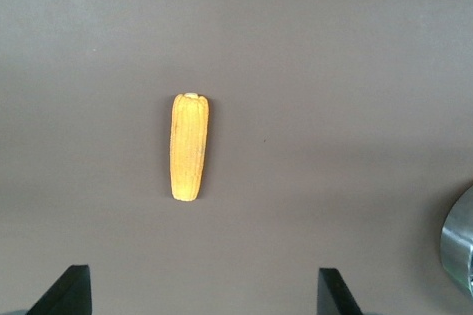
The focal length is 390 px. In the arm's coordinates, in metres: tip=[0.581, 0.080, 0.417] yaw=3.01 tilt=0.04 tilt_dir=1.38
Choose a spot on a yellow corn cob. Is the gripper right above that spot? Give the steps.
Yellow corn cob: at (189, 117)
Spot straight below the gripper: (224, 132)
Error right in the image ≈ -0.046 m
Error up in the image ≈ 0.028 m
Image right, in the arm's axes = (cos(yaw), sin(yaw)) = (cos(3.01), sin(3.01)) = (-0.991, 0.131)
Image up, in the arm's axes = (-sin(yaw), cos(yaw)) = (-0.131, -0.991)
Move = error right × image right + error up × image up = -0.046 × (-0.991, 0.131) + 0.028 × (-0.131, -0.991) = (0.042, -0.034) m
New position = tip + move = (0.581, 0.080) + (0.042, -0.034) = (0.623, 0.046) m
Distance to move = √(0.042² + (-0.034)²) = 0.054 m
Lined up (within 0.02 m)? 0.054 ≥ 0.02, so no
